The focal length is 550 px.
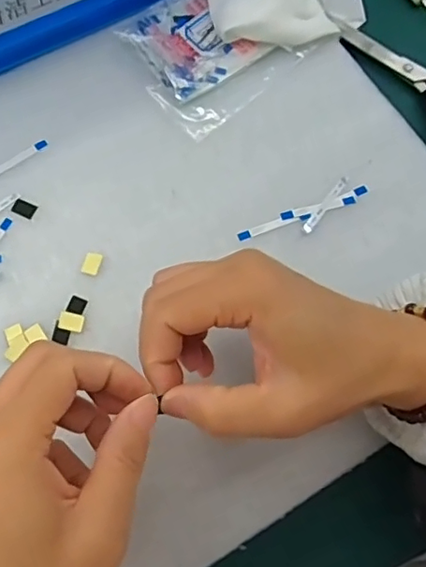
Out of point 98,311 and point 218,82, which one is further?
point 218,82

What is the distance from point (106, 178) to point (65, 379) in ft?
0.55

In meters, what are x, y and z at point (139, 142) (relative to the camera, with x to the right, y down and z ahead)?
(-0.048, -0.093, 0.361)

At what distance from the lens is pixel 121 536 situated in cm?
21.8

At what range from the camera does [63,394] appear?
0.22 m

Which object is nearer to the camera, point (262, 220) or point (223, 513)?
point (223, 513)

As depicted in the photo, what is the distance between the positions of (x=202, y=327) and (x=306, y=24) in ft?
0.84

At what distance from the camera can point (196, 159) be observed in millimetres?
364

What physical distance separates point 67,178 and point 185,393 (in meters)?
0.17

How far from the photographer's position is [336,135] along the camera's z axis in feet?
1.25

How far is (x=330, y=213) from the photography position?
1.198 ft

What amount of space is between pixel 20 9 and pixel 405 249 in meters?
0.29

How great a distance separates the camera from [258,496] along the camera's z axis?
1.021 ft

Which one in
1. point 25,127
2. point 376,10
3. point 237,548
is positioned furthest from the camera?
point 376,10

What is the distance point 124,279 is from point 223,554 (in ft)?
0.53

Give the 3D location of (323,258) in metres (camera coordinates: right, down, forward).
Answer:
(0.069, -0.016, 0.355)

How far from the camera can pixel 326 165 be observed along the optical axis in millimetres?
376

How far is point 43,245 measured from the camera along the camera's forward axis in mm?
334

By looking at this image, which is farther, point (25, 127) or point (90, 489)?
point (25, 127)

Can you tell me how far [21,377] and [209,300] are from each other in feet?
0.28

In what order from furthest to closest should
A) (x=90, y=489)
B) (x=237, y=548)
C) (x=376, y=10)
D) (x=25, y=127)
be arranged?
(x=376, y=10) → (x=25, y=127) → (x=237, y=548) → (x=90, y=489)

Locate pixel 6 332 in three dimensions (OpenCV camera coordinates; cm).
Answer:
(-12.1, 2.9, 31.5)

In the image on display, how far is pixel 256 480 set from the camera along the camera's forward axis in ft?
1.03
